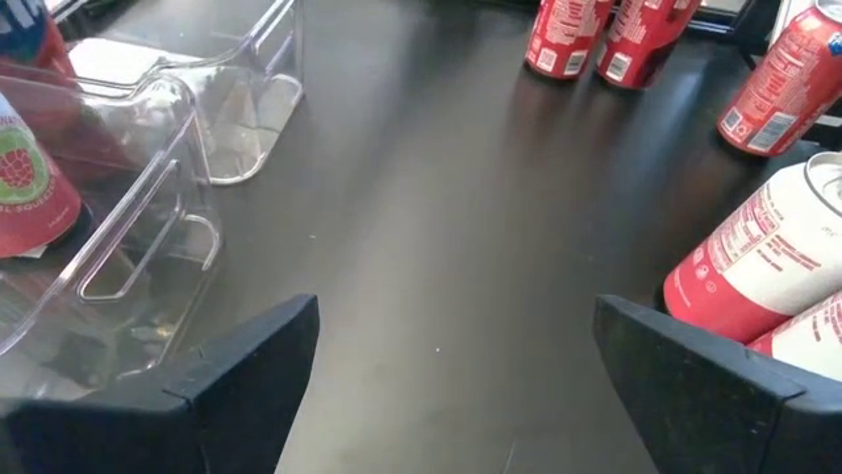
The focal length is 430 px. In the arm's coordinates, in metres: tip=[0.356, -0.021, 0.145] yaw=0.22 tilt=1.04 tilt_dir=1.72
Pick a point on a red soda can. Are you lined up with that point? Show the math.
Red soda can: pixel (805, 341)
Going straight down, the gripper lands at: (413, 457)
Offset right in the image ≈ 0.174 m
Offset up in the image ≈ 0.035 m
Image right, in the arm's axes = (cos(yaw), sin(yaw)) = (cos(0.22), sin(0.22)) = (0.976, 0.218)
Image up, in the arm's axes = (-sin(yaw), cos(yaw)) = (-0.218, 0.976)
Move = offset right × image right + offset up × image up = 0.174 × (0.976, 0.218) + 0.035 × (-0.218, 0.976) = (0.162, 0.072) m
Target = tip + move = (0.356, -0.021) + (0.162, 0.072) = (0.518, 0.051) m
Distance to move = √(0.162² + 0.072²) = 0.177 m
Lined up (within 0.02 m)? 0.177 ≥ 0.02, so no
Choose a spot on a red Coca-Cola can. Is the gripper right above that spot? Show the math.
Red Coca-Cola can: pixel (571, 20)
Going straight down, the gripper lands at: (413, 457)
Offset right in the image ≈ 0.131 m
Offset up in the image ≈ 0.350 m
Image right, in the arm's axes = (cos(yaw), sin(yaw)) = (cos(0.22), sin(0.22)) = (0.976, 0.218)
Image up, in the arm's axes = (-sin(yaw), cos(yaw)) = (-0.218, 0.976)
Move = offset right × image right + offset up × image up = 0.131 × (0.976, 0.218) + 0.350 × (-0.218, 0.976) = (0.052, 0.370) m
Target = tip + move = (0.356, -0.021) + (0.052, 0.370) = (0.408, 0.349) m
Distance to move = √(0.052² + 0.370²) = 0.374 m
Lined up (within 0.02 m)? 0.374 ≥ 0.02, so no
